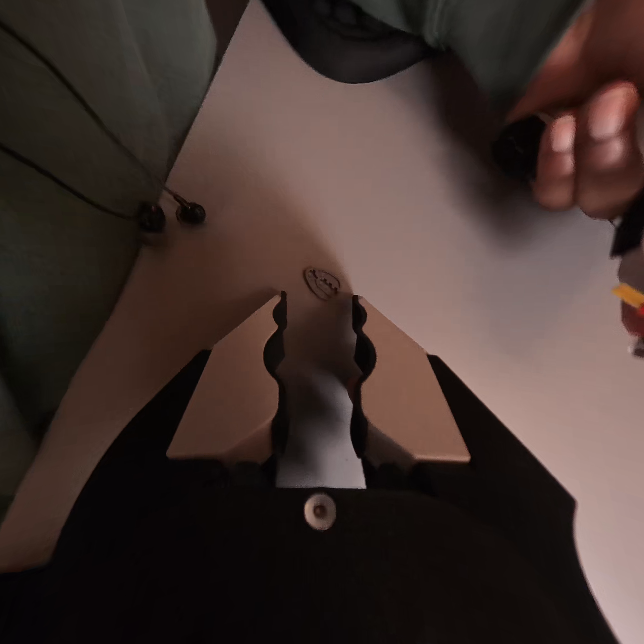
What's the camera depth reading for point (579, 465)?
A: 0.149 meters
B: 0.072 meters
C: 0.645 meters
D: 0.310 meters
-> A
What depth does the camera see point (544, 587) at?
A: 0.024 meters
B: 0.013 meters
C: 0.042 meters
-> C
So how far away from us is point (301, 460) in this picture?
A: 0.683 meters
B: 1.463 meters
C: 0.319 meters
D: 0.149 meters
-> D
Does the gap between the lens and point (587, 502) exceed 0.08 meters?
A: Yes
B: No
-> A
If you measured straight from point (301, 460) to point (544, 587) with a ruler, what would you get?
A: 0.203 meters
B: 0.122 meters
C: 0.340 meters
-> B
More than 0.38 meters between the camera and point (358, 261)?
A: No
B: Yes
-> A
